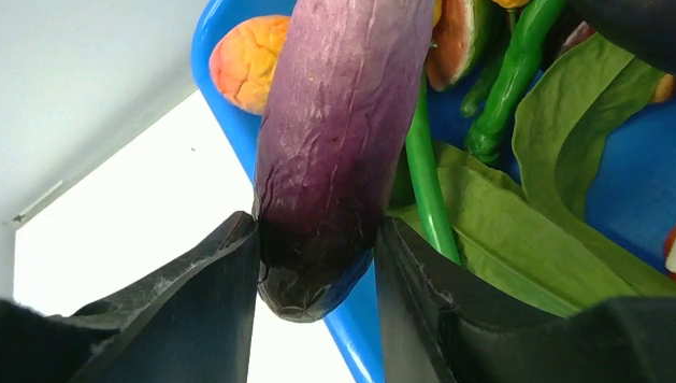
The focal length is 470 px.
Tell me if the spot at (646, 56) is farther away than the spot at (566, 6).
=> nope
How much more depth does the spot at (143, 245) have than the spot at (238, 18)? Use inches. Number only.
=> 9.2
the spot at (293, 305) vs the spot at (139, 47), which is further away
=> spot at (139, 47)
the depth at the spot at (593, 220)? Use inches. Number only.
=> 10.7
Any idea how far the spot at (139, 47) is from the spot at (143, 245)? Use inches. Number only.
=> 9.4
